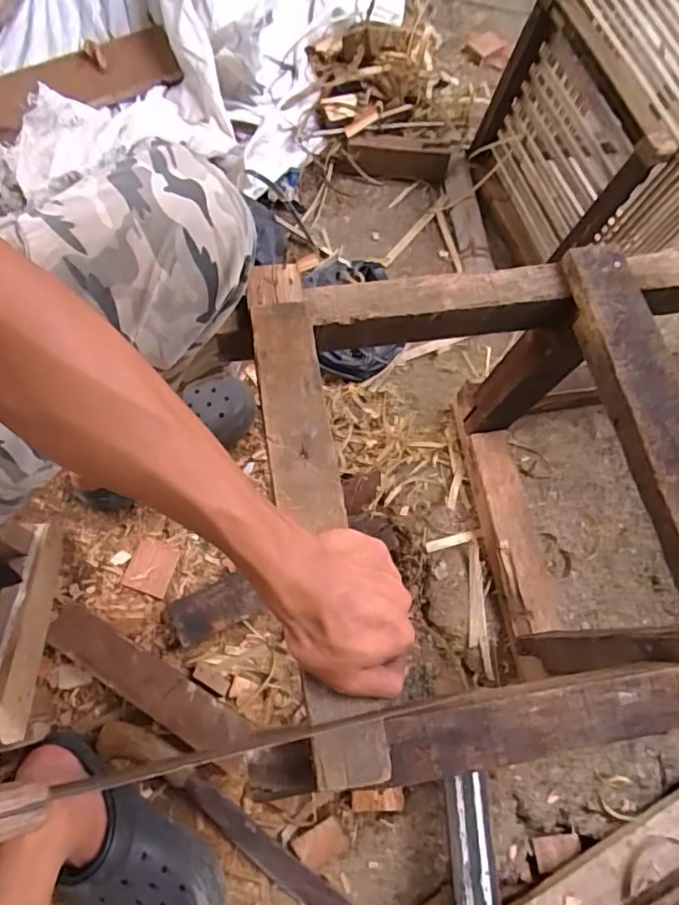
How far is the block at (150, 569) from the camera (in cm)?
76.1
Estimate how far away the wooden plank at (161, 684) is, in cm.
68.5
